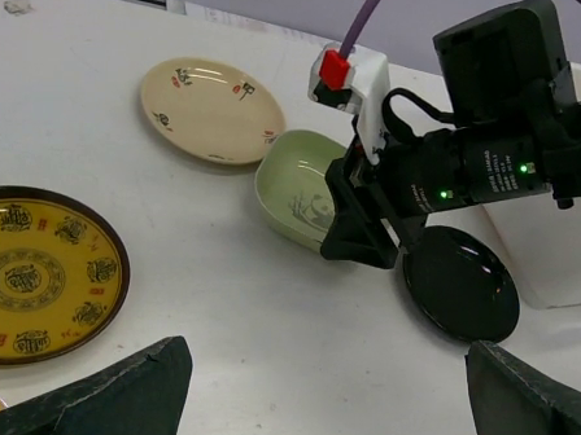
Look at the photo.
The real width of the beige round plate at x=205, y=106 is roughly 14 cm.
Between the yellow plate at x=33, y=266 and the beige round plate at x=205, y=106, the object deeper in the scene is the beige round plate.
